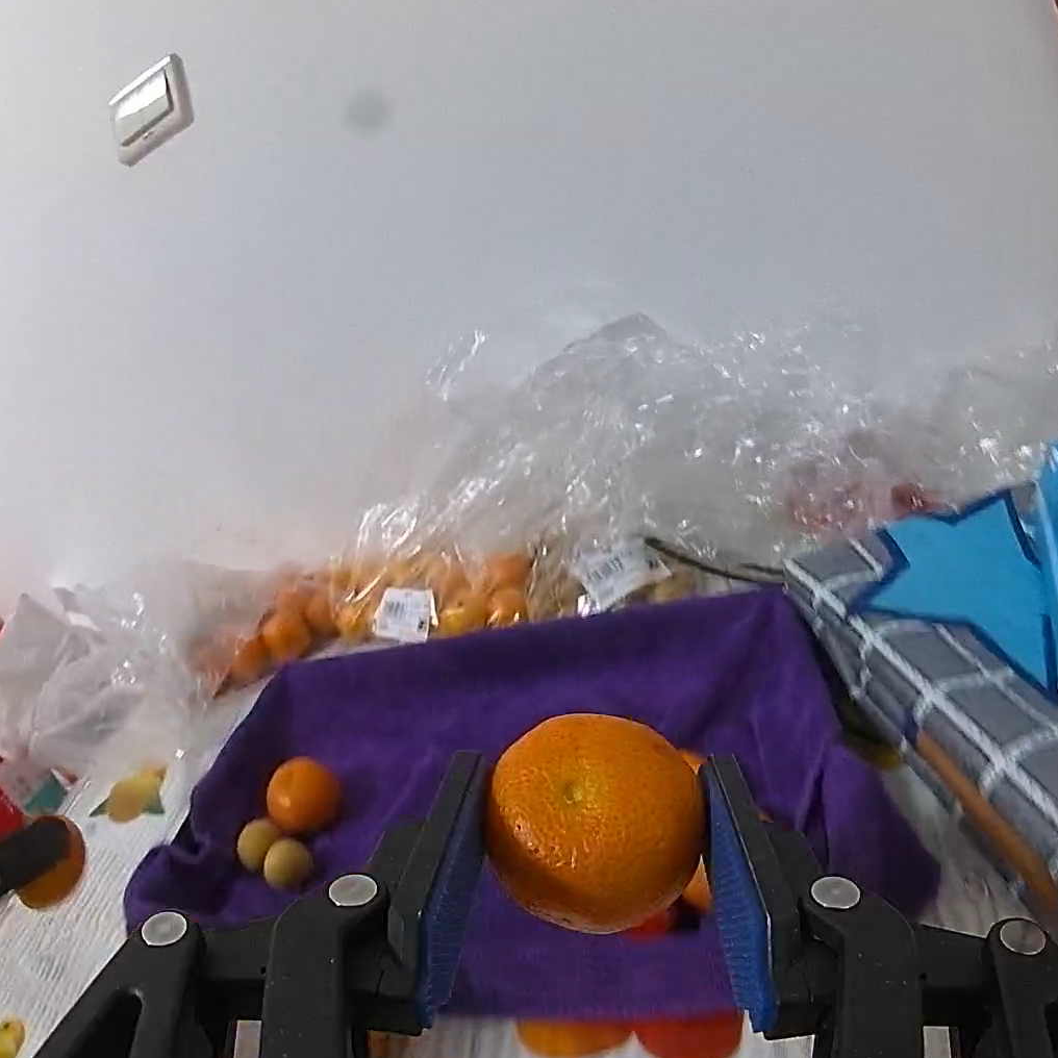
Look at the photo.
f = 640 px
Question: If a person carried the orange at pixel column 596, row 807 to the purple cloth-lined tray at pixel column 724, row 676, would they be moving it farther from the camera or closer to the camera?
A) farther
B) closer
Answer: A)

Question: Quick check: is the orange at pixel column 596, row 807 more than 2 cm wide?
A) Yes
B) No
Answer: A)

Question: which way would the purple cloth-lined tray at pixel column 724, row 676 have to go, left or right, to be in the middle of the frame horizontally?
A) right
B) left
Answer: B)

